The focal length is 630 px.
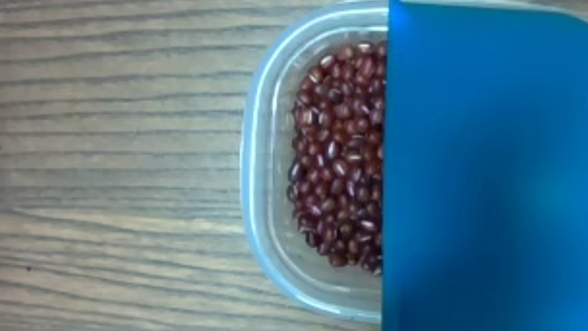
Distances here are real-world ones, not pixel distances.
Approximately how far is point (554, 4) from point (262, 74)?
0.146m

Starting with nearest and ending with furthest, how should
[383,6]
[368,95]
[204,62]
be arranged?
[383,6], [368,95], [204,62]

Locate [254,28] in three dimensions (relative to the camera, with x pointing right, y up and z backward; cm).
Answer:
(-1.7, 6.3, -30.1)

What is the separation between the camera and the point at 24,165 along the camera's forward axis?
0.323m

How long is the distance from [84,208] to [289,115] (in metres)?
0.127

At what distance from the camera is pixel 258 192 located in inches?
9.17

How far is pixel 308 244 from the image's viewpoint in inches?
10.21

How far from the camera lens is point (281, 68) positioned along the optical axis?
23.1cm

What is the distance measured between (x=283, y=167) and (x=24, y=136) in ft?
0.464

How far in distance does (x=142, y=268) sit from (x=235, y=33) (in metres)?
0.120

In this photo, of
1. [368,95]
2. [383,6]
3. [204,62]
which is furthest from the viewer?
[204,62]

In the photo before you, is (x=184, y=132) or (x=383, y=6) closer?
(x=383, y=6)

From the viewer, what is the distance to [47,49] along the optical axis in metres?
0.317

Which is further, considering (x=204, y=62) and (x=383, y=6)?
(x=204, y=62)

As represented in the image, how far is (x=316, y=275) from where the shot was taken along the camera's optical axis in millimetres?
241

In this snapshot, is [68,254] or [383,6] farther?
[68,254]

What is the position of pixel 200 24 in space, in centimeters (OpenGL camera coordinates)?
(-4.2, 6.5, -30.5)

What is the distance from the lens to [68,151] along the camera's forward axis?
1.047 feet

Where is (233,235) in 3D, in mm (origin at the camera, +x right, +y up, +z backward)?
(-28, -33, -309)

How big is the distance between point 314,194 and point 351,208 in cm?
1.6

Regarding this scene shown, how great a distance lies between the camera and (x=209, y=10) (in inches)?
11.97

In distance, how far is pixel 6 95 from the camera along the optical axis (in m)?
0.322

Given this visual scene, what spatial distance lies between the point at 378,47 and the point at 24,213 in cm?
19.1
